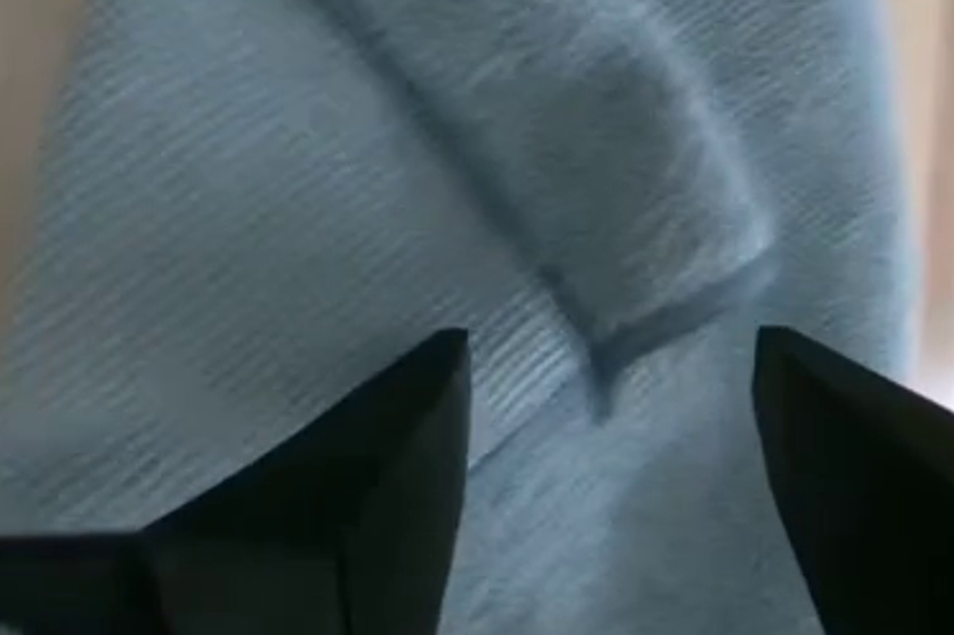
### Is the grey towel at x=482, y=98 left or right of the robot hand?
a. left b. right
a. left

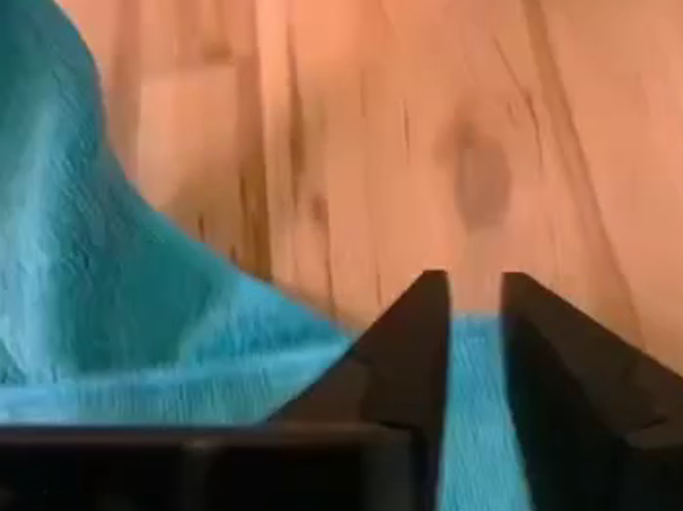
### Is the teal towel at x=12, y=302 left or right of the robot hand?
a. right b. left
b. left

